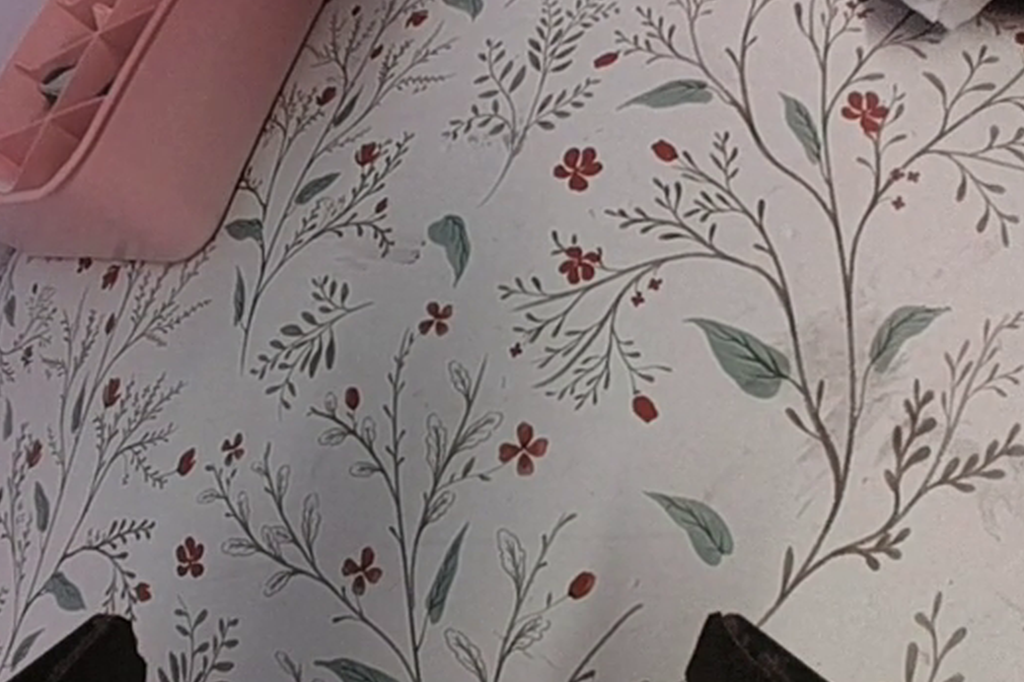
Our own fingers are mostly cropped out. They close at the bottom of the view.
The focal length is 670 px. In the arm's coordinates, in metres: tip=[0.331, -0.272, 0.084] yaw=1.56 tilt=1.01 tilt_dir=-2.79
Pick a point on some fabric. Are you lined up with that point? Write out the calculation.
Fabric: at (606, 320)
Spot straight below the gripper: (571, 646)
Offset right in the image ≈ 0.018 m
Offset up in the image ≈ 0.088 m
Image right, in the arm's axes = (cos(yaw), sin(yaw)) = (cos(1.56), sin(1.56)) = (0.011, 1.000)
Image up, in the arm's axes = (-sin(yaw), cos(yaw)) = (-1.000, 0.011)
Move = offset right × image right + offset up × image up = 0.018 × (0.011, 1.000) + 0.088 × (-1.000, 0.011) = (-0.088, 0.019) m
New position = tip + move = (0.331, -0.272) + (-0.088, 0.019) = (0.243, -0.253) m
Length of the move = √((-0.088)² + 0.019²) = 0.090 m
Lined up (within 0.02 m)? 0.090 ≥ 0.02, so no
